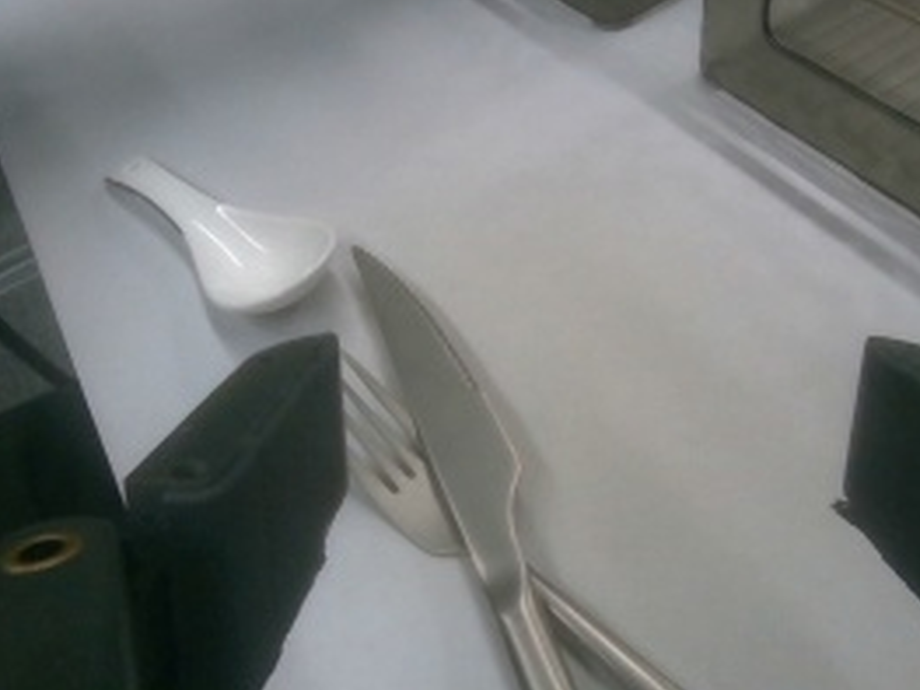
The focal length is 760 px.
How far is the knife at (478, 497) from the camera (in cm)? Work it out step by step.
Physical span ≈ 1.8 cm
Edge pixels: (452, 508), (516, 482)
Span in pixels = √((516 - 452)² + (508 - 482)²) = 69 px
Depth = focal length · physical span / span in pixels = 760 · 1.8 / 69 = 19.8 cm
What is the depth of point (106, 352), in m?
0.245
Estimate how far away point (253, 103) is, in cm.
32.0
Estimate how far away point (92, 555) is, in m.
0.062
